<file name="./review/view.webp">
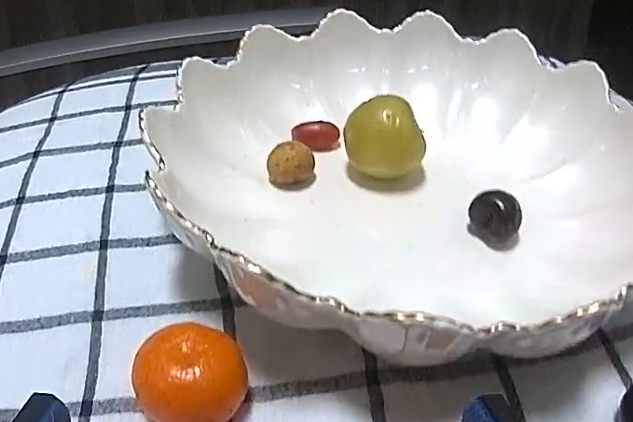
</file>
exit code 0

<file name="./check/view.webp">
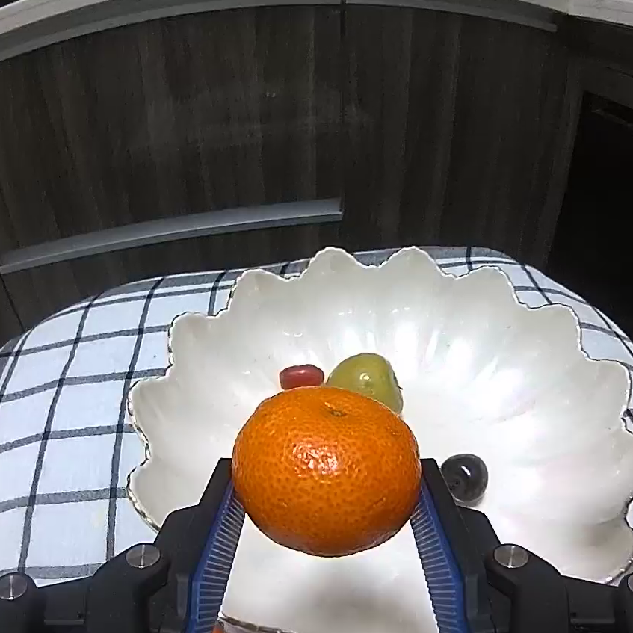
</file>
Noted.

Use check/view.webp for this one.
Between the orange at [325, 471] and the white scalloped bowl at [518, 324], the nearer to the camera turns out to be the orange.
